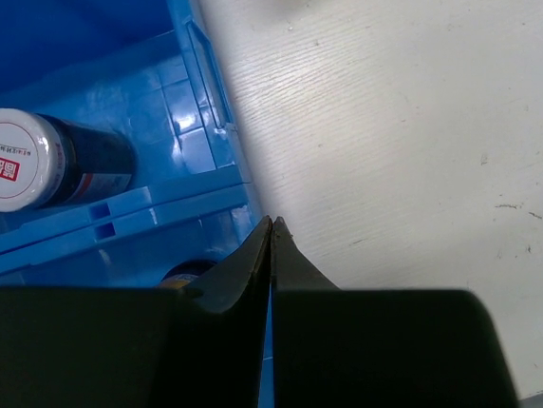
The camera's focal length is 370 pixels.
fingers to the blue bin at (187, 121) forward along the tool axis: 0.148 m
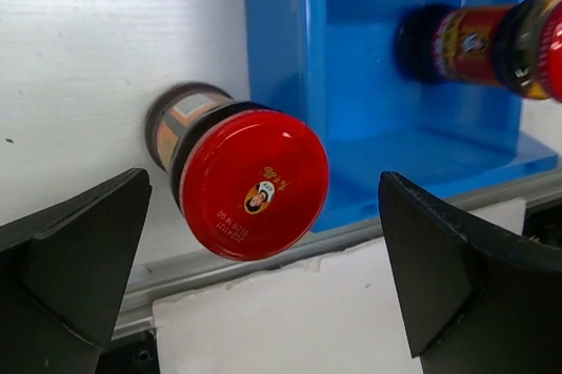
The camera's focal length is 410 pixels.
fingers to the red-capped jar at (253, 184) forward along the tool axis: 0.009 m
